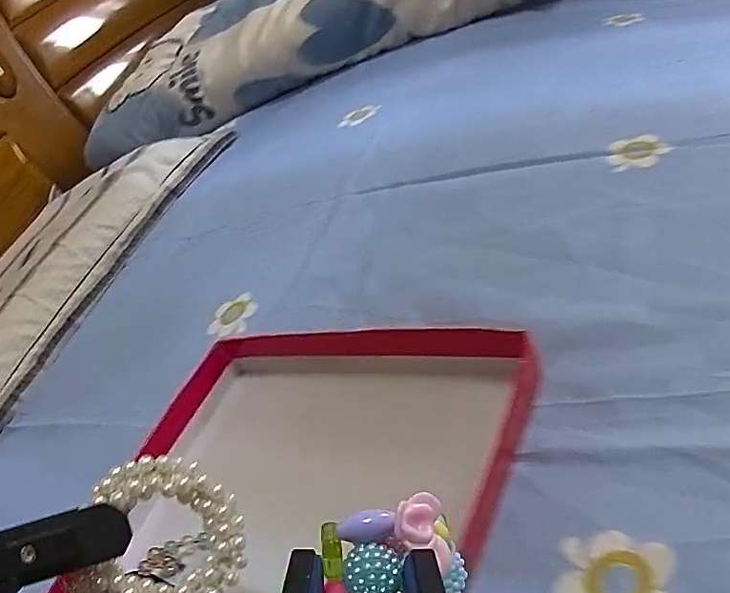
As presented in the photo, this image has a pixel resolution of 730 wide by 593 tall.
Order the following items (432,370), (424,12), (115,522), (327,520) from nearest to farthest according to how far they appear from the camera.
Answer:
(115,522)
(327,520)
(432,370)
(424,12)

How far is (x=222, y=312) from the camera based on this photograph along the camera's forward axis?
45.9 cm

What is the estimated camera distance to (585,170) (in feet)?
1.25

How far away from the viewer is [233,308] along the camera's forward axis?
1.486 ft

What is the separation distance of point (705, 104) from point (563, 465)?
327mm

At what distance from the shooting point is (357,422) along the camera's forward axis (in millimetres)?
299

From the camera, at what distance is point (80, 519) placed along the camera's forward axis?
0.526 ft

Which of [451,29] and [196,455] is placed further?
[451,29]

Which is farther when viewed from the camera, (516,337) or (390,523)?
(516,337)

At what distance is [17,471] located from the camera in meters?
0.44

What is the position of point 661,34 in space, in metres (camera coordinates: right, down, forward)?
(0.299, -0.286, 0.512)

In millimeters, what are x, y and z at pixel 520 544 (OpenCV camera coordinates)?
(61, 94, 207)

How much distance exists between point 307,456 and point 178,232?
43.3 cm

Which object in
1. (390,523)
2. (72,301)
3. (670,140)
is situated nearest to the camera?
(390,523)

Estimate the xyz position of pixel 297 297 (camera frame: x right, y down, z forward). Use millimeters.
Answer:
(-48, 1, 421)

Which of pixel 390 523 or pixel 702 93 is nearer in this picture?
pixel 390 523

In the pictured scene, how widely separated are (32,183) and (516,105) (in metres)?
0.89

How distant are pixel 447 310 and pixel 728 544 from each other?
8.04 inches

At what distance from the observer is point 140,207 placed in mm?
725

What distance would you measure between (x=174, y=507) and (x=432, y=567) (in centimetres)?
25.2

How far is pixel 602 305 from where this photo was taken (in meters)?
0.28

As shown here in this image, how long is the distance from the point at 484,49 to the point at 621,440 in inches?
22.49

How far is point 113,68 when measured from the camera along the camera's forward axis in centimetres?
115.5
